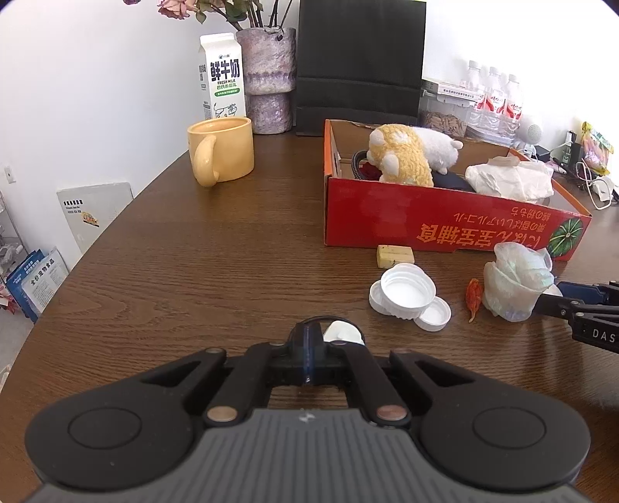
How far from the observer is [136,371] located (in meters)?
0.163

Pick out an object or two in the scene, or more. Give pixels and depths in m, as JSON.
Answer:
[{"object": "yellow mug", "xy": [220, 155], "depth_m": 0.358}, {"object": "milk carton", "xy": [220, 77], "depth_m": 0.449}]

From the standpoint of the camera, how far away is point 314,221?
0.307 m

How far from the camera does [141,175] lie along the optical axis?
0.767 meters

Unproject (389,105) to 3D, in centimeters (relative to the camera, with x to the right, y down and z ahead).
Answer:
(16.7, -31.3, 51.3)

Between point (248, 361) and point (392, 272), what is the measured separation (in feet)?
0.481

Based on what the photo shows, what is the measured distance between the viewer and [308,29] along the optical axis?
43.2cm

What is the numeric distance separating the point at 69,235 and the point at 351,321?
1314 mm

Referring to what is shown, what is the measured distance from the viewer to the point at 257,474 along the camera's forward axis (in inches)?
1.59

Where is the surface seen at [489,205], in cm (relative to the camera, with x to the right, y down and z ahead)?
(16.6, -4.8, 22.3)

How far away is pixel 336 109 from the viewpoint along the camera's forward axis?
53.3 centimetres

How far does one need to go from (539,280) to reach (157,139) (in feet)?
2.880

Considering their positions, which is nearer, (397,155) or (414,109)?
(397,155)

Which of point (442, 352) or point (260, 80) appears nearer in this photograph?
point (442, 352)

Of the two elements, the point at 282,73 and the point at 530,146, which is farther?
the point at 530,146

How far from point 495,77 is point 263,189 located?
0.640m

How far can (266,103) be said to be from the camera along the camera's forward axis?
537 mm

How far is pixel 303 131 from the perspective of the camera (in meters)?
0.567
